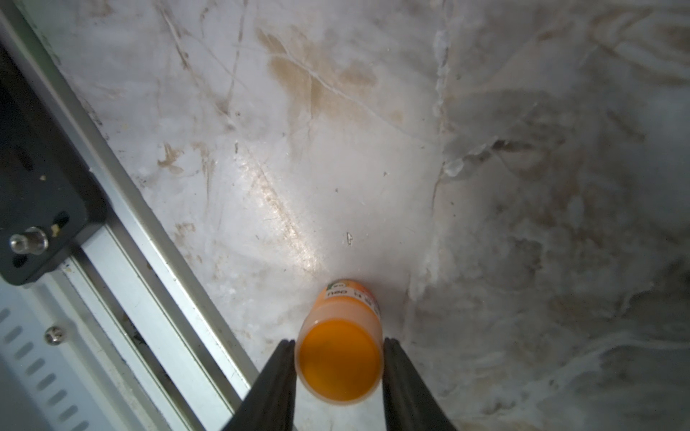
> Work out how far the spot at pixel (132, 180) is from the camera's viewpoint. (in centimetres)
I'd estimate 12.8 cm.
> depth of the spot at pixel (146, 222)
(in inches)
That's 5.1 in.
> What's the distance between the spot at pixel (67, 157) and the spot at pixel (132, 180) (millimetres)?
My estimate is 32 mm.
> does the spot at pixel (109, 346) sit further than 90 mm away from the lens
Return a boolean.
true
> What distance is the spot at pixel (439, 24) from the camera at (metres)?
The camera is 0.103 m from the spot at pixel (439, 24).
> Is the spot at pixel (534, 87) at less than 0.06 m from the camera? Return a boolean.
false
